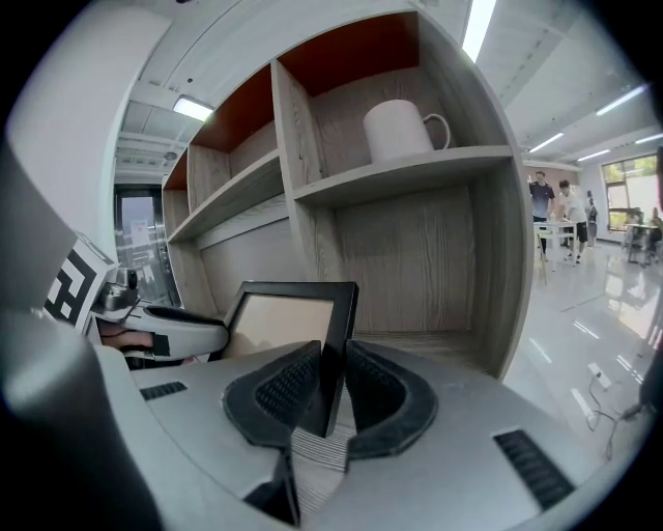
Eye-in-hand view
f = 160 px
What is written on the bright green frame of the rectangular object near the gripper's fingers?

The frame is black rather than bright green, and no writing is visible on it.

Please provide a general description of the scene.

A gripper with black fingers is positioned in front of a wooden shelving unit, with a dark-framed rectangular object at its fingers. Several open compartments are visible in the unit, and one of them holds a piece of drinkware. In the background is a bright room with a glossy floor, ceiling lights and a few people.

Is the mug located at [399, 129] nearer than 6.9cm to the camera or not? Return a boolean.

false

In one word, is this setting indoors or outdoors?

Indoors

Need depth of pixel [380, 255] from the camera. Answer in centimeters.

about 28.1cm

